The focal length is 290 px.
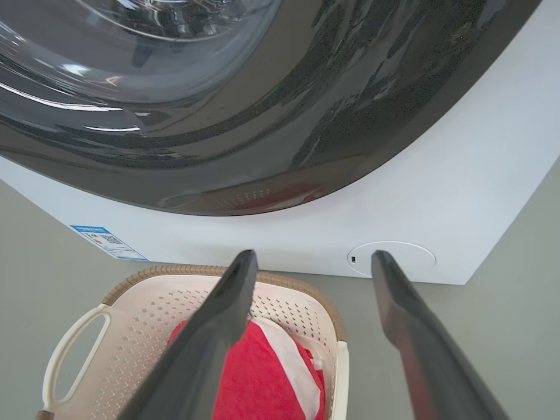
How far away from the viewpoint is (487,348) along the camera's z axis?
347 millimetres

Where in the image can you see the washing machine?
[461, 192]

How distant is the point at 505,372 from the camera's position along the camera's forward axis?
1.076ft

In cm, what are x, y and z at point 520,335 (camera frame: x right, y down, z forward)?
(33.2, 17.3, 34.7)

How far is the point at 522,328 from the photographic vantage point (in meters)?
0.350

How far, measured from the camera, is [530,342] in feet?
1.112

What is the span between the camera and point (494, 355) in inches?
13.40

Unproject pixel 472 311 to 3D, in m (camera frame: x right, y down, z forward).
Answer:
(0.280, 0.146, 0.379)

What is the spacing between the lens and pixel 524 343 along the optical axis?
1.116 ft

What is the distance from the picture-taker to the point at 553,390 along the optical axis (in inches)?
11.87

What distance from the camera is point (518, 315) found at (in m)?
0.359
